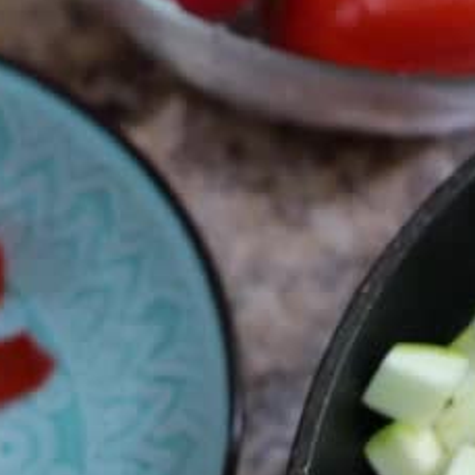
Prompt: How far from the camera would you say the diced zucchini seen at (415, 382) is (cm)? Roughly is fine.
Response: 39cm.

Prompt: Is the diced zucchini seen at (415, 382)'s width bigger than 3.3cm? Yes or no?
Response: No.

